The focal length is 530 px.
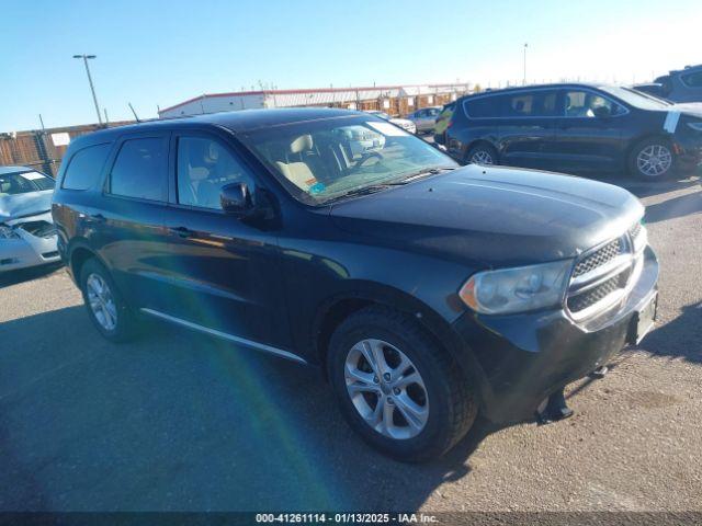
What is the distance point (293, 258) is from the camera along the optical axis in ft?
9.67

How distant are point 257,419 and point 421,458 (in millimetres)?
1152

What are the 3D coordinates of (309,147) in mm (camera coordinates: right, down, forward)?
(-275, -775, 3578)

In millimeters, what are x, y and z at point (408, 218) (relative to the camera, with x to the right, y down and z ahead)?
(290, -224, 2695)

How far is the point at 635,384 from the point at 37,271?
8.39 meters

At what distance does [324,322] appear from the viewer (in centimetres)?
294

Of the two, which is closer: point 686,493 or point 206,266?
point 686,493

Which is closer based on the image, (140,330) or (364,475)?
(364,475)

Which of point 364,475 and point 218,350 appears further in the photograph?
point 218,350

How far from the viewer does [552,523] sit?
2295 millimetres

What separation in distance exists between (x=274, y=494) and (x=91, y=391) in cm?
205

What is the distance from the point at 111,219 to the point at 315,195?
2.08 metres

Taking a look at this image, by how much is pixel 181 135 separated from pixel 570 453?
3.15 meters

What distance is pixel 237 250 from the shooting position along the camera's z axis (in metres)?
3.24

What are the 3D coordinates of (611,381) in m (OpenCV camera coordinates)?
(1.59, 0.73, 3.26)

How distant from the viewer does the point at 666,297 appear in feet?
14.2

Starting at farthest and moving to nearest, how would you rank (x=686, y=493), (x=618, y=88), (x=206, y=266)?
1. (x=618, y=88)
2. (x=206, y=266)
3. (x=686, y=493)

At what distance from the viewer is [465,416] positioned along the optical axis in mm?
2555

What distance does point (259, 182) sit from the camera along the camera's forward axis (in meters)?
3.19

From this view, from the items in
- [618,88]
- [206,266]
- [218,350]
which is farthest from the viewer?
[618,88]

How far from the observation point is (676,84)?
13867 mm

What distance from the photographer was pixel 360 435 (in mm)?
2941

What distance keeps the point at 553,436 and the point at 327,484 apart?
4.04 ft
